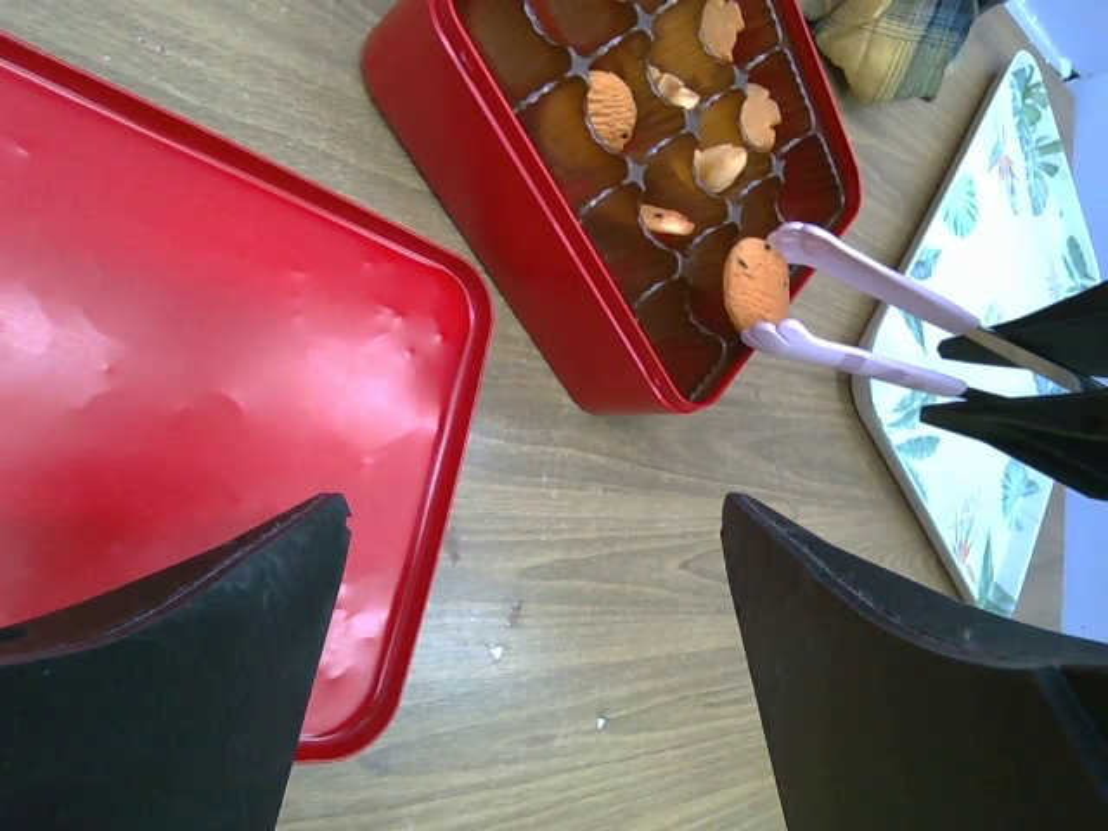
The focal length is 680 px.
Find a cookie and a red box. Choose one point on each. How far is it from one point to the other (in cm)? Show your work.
Cookie: pixel (753, 283), depth ≈ 26.2 cm
Red box: pixel (518, 243), depth ≈ 25.4 cm
Gap in the image plane ≈ 9.2 cm
Depth gap = 26.2 - 25.4 = 0.8 cm
Total distance = sqrt(gap in the image plane^2 + depth gap^2) = sqrt(9.2^2 + 0.8^2) = 9.2 cm
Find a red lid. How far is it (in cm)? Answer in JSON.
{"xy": [172, 347], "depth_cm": 20.9}
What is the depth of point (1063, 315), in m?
0.27
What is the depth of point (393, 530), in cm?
25.2
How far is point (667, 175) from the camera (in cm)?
28.8
